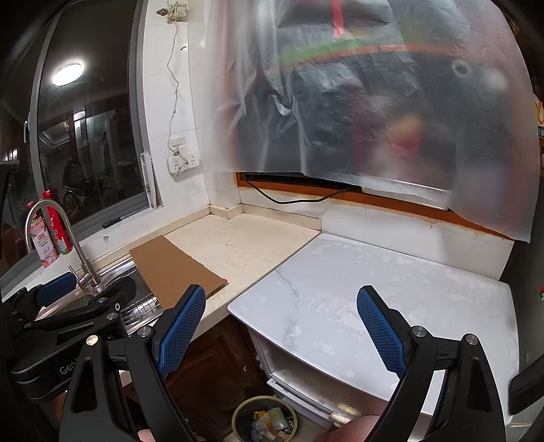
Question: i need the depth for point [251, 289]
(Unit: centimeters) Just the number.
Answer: 45.8

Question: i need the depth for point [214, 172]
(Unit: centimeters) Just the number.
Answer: 83.5

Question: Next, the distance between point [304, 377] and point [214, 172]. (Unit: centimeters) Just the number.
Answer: 81.9

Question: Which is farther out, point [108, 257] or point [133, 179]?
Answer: point [133, 179]

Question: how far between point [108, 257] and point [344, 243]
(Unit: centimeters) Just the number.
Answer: 88.3

